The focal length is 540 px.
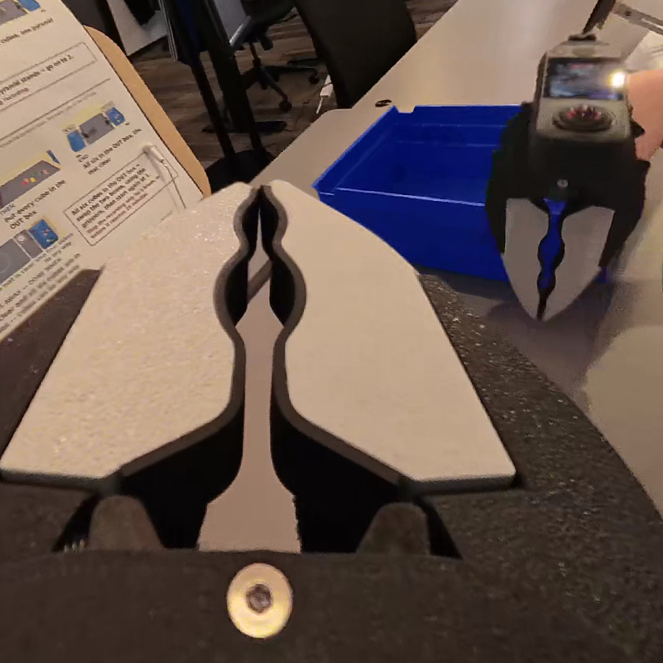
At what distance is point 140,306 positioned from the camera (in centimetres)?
8.6

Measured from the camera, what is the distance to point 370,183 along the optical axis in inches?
27.20

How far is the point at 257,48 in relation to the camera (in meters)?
3.871

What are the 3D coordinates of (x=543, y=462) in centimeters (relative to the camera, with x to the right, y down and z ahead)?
(2.5, 1.4, 7.4)

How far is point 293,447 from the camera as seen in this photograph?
0.076 m

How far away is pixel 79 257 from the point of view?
44.8cm

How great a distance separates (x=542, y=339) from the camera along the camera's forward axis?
51.8 centimetres

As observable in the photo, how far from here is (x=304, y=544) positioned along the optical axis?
0.428 meters

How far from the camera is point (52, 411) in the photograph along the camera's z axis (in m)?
0.070

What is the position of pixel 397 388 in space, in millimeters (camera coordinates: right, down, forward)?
(8, 7, 80)

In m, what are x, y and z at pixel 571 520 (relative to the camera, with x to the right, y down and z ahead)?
(0.026, 0.019, 0.070)

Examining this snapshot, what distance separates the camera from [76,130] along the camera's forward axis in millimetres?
448
